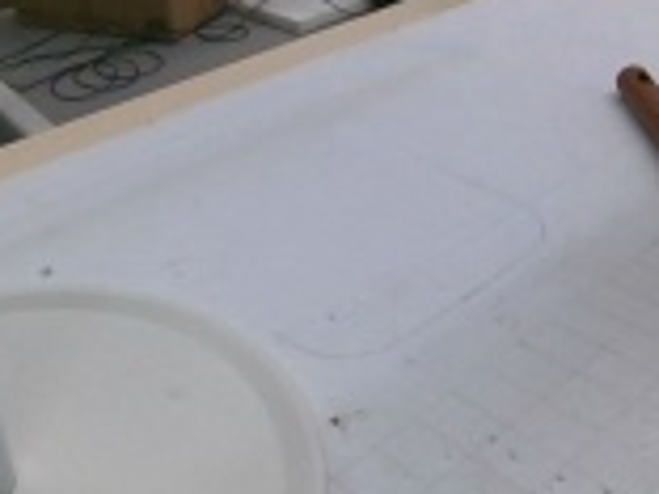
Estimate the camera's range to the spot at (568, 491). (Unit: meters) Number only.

0.287

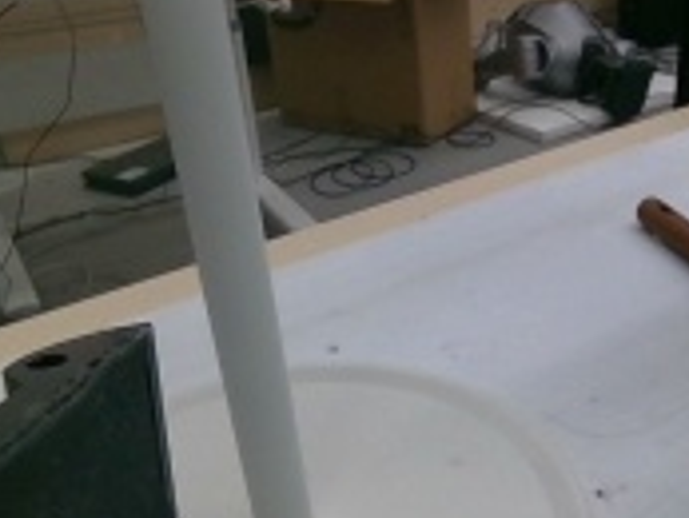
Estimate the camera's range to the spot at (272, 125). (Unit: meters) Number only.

2.744

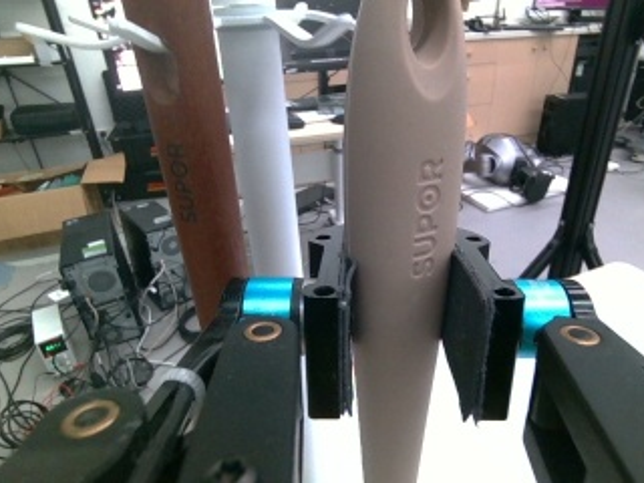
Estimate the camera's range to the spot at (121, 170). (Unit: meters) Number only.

2.413

